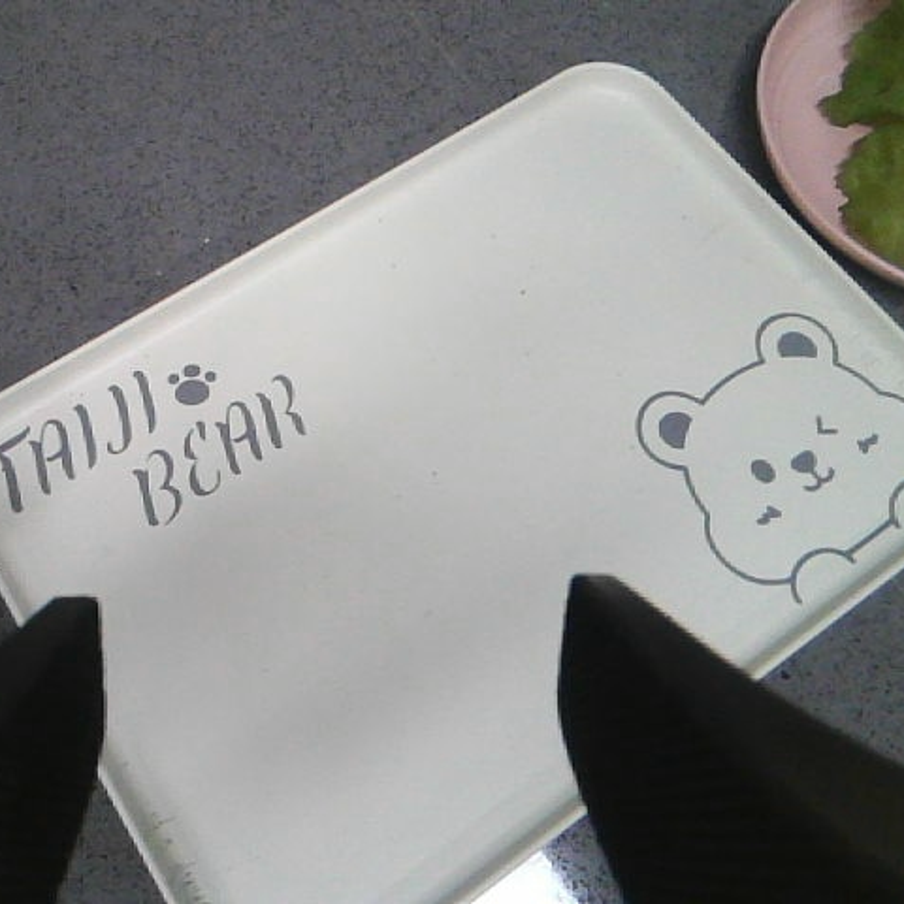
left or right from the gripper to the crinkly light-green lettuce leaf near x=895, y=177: right
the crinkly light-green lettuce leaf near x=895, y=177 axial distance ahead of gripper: 333 millimetres
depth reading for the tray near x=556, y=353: 414 millimetres
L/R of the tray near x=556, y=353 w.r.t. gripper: right
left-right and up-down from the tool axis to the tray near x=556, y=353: right 107 millimetres, down 56 millimetres
